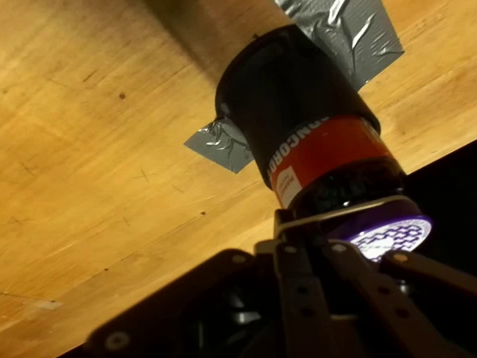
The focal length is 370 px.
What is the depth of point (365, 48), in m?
0.271
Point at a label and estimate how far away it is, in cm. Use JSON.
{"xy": [337, 140], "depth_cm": 20.2}
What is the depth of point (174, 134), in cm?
28.7
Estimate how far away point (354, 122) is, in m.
0.212
